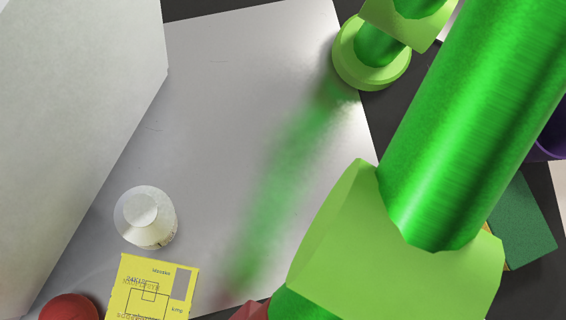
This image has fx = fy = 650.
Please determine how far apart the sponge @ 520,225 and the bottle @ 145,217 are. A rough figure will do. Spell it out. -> forty-three centimetres
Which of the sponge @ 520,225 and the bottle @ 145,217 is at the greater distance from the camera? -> the sponge
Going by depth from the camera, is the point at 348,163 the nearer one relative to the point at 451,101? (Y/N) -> N
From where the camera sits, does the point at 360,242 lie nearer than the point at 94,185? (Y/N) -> Y
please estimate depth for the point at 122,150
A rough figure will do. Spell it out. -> seventy-three centimetres
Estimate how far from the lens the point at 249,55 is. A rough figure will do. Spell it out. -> seventy-seven centimetres
